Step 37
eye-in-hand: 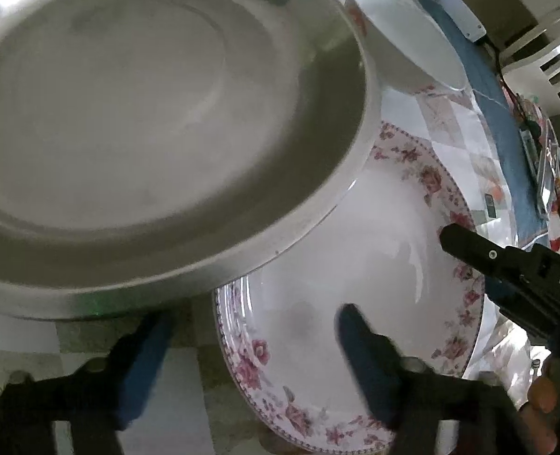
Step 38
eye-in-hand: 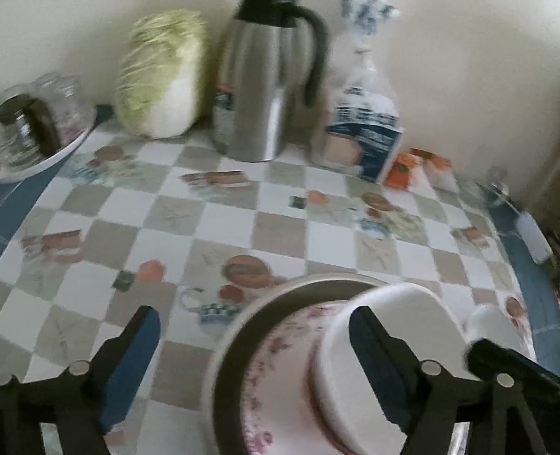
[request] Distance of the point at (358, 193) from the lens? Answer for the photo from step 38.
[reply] ~443 mm
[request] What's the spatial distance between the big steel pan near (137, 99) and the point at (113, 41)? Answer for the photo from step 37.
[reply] ~44 mm
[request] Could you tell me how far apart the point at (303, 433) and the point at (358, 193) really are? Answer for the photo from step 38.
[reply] ~353 mm
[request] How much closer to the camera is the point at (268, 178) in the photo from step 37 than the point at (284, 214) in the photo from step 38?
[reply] 267 mm
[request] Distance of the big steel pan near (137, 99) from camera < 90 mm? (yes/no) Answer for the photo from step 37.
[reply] no
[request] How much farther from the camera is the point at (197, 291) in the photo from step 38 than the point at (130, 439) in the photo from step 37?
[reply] 188 mm
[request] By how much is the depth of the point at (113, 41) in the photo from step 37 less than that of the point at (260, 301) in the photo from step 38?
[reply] 117 mm
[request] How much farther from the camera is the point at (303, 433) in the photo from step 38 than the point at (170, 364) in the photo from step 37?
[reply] 68 mm
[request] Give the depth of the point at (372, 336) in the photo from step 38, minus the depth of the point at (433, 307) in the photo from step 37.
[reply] -77 mm
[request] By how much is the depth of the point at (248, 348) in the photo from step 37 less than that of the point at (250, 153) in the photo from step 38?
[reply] 321 mm
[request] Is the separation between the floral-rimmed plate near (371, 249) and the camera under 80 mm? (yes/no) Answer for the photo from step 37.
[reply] no
